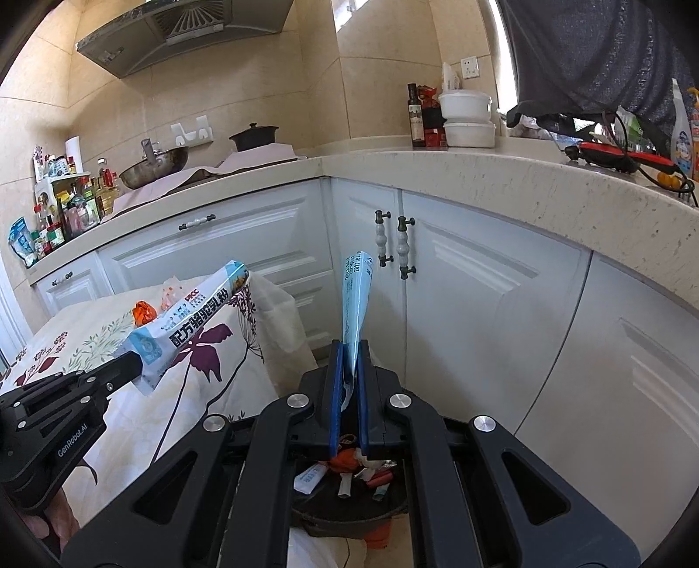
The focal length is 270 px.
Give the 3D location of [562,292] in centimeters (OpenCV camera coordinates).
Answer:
(21.4, 1.1, 21.0)

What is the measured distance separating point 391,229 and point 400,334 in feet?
0.84

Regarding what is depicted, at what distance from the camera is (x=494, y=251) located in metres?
0.29

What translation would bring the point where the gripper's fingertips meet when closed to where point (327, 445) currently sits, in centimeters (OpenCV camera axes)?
(-0.7, 0.8, -6.5)

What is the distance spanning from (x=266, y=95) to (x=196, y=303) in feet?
4.19

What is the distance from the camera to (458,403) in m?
0.45

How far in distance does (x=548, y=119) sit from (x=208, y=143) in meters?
1.34

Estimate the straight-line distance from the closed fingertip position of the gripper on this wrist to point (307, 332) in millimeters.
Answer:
890

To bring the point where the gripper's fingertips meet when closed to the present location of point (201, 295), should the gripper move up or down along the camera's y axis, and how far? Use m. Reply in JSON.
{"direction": "up", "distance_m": 0.026}

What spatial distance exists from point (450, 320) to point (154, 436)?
436mm

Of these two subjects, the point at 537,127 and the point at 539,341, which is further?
the point at 537,127

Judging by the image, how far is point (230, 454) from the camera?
0.06 m

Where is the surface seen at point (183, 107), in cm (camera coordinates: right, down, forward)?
(-78.8, -82.4, 89.2)

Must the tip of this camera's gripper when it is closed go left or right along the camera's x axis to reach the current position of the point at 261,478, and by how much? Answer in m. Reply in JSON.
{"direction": "left", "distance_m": 0.021}

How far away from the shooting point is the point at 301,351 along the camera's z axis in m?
0.62

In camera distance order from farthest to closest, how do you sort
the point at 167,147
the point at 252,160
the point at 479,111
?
1. the point at 167,147
2. the point at 252,160
3. the point at 479,111

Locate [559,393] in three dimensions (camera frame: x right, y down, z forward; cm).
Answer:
(24.5, 13.0, 22.4)

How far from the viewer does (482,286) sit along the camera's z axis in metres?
0.33

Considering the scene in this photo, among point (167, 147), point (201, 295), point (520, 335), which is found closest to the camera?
point (201, 295)

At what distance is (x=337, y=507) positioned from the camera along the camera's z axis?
11.86 inches

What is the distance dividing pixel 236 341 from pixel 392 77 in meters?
0.97

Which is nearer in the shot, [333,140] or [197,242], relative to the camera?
[197,242]

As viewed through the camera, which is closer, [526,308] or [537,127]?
[526,308]

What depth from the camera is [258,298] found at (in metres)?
0.50

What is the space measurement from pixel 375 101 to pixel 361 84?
0.267 feet

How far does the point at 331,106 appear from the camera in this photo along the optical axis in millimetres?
869

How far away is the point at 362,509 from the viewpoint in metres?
0.30
